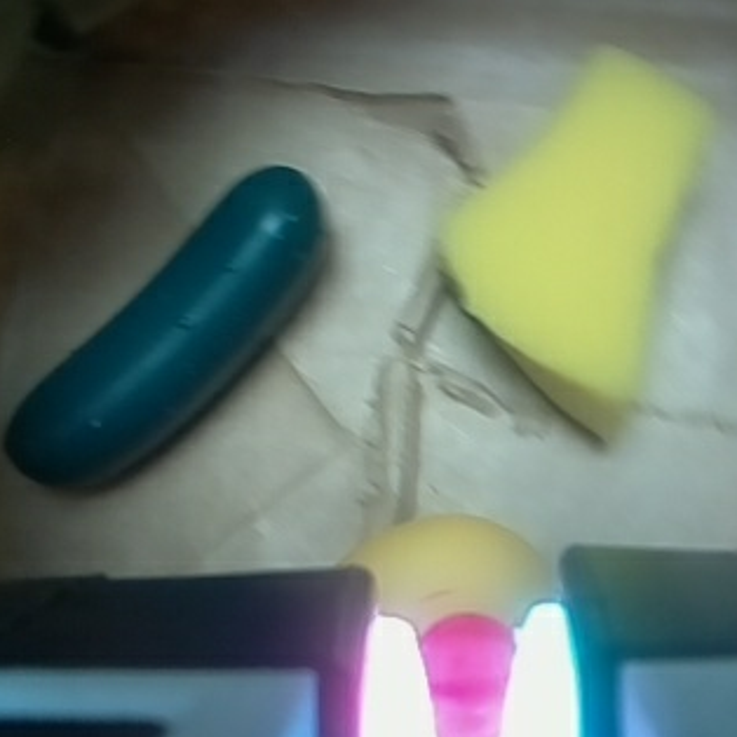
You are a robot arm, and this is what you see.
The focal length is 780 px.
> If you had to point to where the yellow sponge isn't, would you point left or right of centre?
Left
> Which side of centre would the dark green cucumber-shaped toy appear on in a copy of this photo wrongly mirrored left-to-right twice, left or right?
Left
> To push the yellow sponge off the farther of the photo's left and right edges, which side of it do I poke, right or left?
Right
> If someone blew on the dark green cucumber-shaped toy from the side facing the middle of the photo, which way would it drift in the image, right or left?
Left
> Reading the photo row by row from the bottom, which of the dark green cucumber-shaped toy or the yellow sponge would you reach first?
The dark green cucumber-shaped toy
